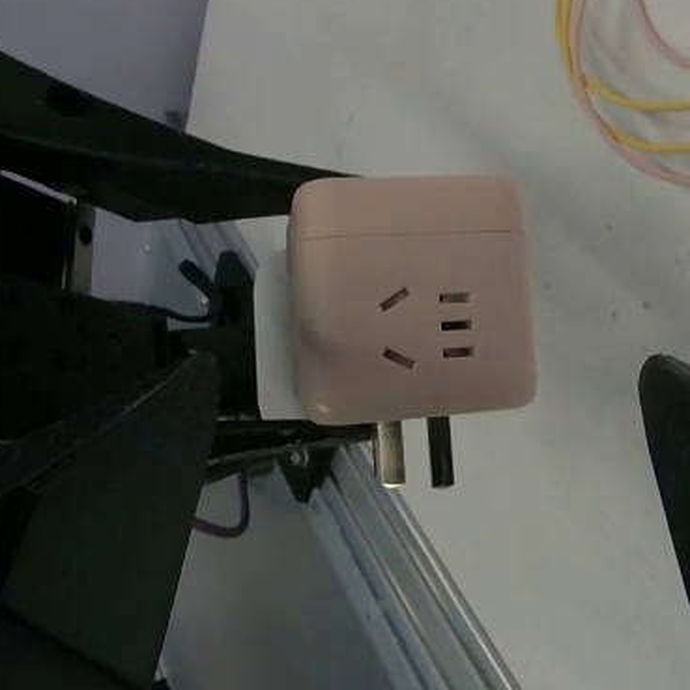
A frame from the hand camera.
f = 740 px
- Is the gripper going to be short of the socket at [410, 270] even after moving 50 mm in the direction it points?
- no
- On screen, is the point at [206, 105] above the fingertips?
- yes
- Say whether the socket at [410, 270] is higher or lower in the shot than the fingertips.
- higher
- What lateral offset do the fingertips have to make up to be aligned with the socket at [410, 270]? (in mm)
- left 4 mm
